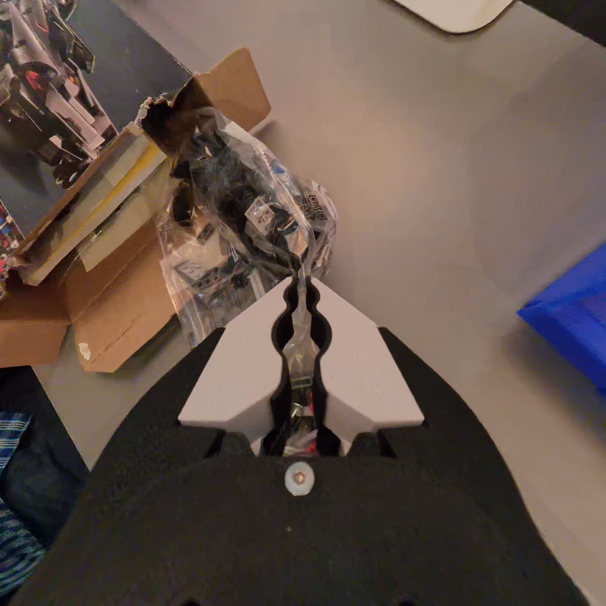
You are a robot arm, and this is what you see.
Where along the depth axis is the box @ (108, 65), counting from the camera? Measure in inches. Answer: The depth is 8.3in.
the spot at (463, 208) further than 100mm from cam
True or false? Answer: true
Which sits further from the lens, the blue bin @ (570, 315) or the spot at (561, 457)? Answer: The spot at (561, 457) sits farther back.
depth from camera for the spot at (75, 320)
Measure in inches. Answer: The spot at (75, 320) sits about 10.7in away.
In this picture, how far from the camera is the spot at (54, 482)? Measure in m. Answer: 0.299m or so.
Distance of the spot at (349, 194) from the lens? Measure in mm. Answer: I'd say 225mm.
